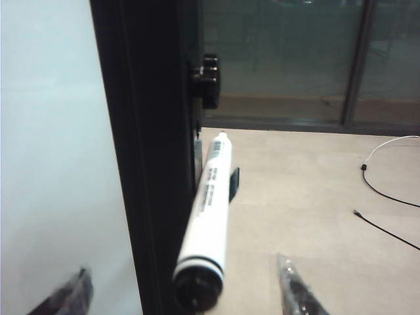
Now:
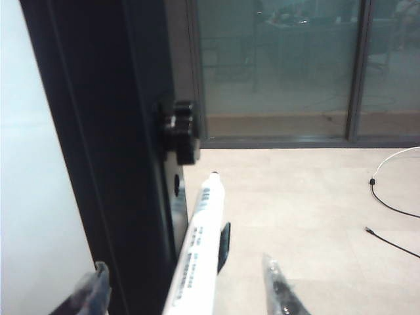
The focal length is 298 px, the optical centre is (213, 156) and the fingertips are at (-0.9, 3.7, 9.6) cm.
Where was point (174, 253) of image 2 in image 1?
[194, 184]
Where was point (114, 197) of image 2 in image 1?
[151, 133]
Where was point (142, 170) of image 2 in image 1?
[176, 109]
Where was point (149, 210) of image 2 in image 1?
[179, 144]
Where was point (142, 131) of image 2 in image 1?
[180, 75]
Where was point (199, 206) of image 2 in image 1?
[212, 154]
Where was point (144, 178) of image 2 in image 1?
[177, 117]
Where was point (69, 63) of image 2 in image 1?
[129, 13]
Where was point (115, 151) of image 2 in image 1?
[156, 92]
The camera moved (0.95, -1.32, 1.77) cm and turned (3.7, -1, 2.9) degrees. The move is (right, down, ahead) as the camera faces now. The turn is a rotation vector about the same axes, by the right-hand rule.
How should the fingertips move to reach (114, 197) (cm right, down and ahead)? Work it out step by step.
Same point in image 1: (151, 133)
Lens distortion: small
With the camera's turn undone = (151, 133) rotated by (-3.7, 1, -2.9) degrees = (156, 155)
Parallax in x = 156 - 114 = 42 px
Pixels from centre = 156 - 213 = -57 px
Depth = (focal length * move right - pixels from centre * move ahead) / parallax = (298 * 0.95 - (-57) * 1.77) / 42 = (283.1 - (-100.89)) / 42 = 383.99 / 42 = 9.1 cm
Right of the camera = (x - centre x) * depth / focal length = (114 - 213) * 9.1 / 298 = -3.0 cm
Down from the camera = (y - centre y) * depth / focal length = (197 - 156) * 9.1 / 298 = 1.3 cm
Offset = (right, down, depth) - fingertips = (-3.0, 1.3, 9.1) - (-0.9, 3.7, 9.6) = (-2.1, -2.4, -0.5) cm
Between the fingers? no
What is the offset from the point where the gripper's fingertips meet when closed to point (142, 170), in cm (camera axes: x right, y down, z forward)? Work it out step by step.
Same point in image 1: (176, 109)
Lens distortion: small
With the camera's turn undone = (176, 109) rotated by (-3.7, 1, -2.9) degrees = (180, 130)
Parallax in y = 130 - 170 = -40 px
Pixels from centre = 130 - 156 = -26 px
Depth = (focal length * move down - pixels from centre * move ahead) / parallax = (298 * (-1.32) - (-26) * 1.77) / (-40) = (-393.36 - (-46.02)) / (-40) = -347.34 / (-40) = 8.7 cm
Right of the camera = (x - centre x) * depth / focal length = (142 - 213) * 8.7 / 298 = -2.1 cm
Down from the camera = (y - centre y) * depth / focal length = (170 - 156) * 8.7 / 298 = 0.4 cm
Offset = (right, down, depth) - fingertips = (-2.1, 0.4, 8.7) - (-0.9, 3.7, 9.6) = (-1.2, -3.3, -0.9) cm
Between the fingers? no
